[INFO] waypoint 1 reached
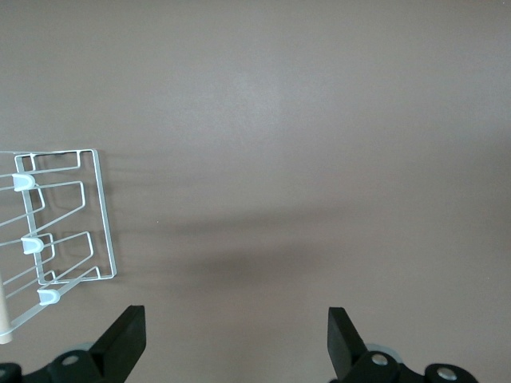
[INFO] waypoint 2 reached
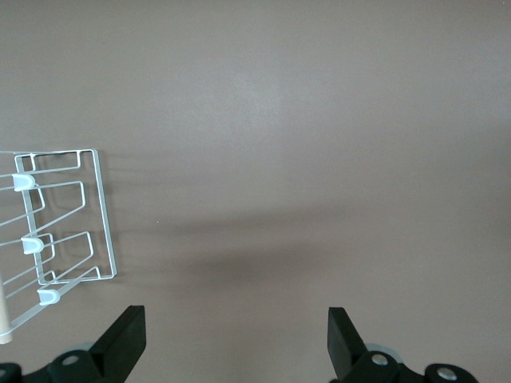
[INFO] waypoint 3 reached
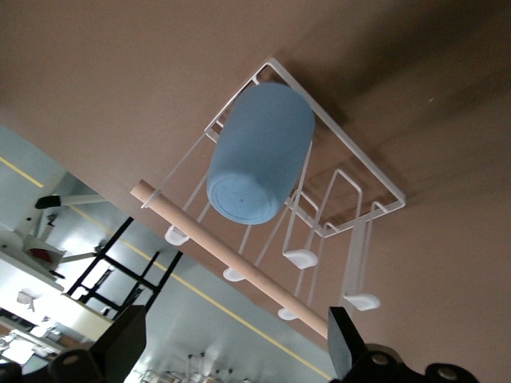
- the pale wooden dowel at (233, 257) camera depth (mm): 247
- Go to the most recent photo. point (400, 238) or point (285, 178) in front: point (285, 178)
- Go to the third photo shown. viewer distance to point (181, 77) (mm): 340
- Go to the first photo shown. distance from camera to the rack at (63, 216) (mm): 530
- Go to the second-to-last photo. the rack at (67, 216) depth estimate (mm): 529
